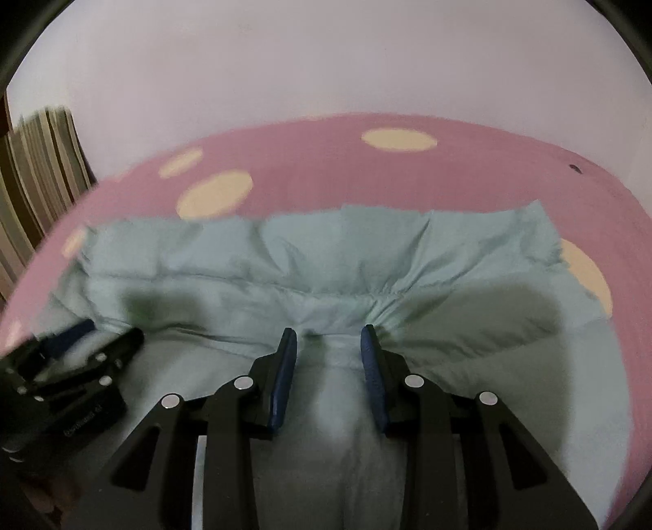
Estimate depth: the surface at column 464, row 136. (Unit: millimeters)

around 321 mm

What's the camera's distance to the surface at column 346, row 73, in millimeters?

around 378 mm

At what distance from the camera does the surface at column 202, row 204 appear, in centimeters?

around 26.1 cm

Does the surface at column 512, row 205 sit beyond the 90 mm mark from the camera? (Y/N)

Y

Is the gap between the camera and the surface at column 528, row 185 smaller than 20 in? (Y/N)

Y

